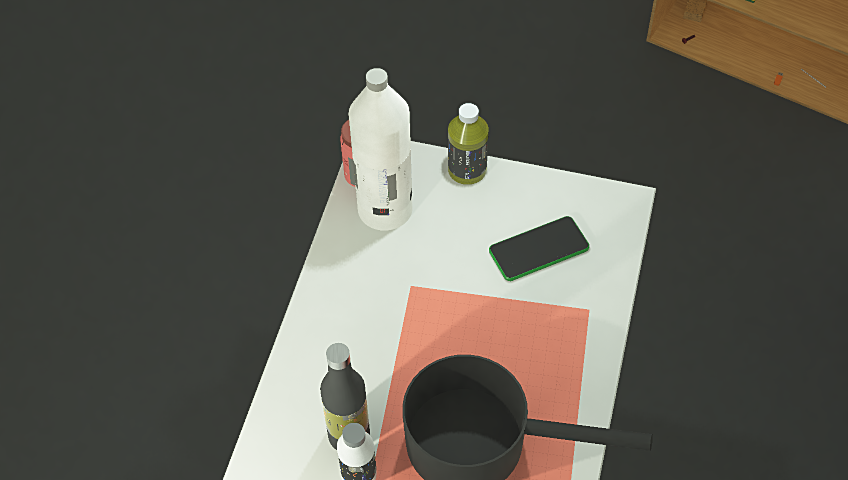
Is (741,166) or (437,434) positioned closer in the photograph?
(437,434)

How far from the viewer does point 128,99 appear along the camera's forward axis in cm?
330.9

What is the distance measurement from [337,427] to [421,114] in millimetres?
1656

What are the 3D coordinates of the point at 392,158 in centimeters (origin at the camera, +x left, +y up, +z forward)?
(4.6, 11.9, 185.6)

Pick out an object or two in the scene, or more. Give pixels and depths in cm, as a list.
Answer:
- phone (538, 248): 196.6 cm

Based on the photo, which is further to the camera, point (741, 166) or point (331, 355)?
point (741, 166)

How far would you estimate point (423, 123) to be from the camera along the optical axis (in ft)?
10.658

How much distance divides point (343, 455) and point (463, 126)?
0.565 m

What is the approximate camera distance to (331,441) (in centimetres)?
177.4

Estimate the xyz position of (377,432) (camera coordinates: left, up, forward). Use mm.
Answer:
(66, -273, 1799)

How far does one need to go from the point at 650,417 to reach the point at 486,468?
116.2cm

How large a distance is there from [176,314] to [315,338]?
112.0 cm

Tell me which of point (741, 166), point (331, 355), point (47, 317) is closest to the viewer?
point (331, 355)

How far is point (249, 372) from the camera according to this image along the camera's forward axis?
9.317ft

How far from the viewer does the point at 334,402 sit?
1.664 meters

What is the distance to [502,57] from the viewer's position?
3.376 metres

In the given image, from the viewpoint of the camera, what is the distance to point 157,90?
10.911ft

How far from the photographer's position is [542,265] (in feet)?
6.389
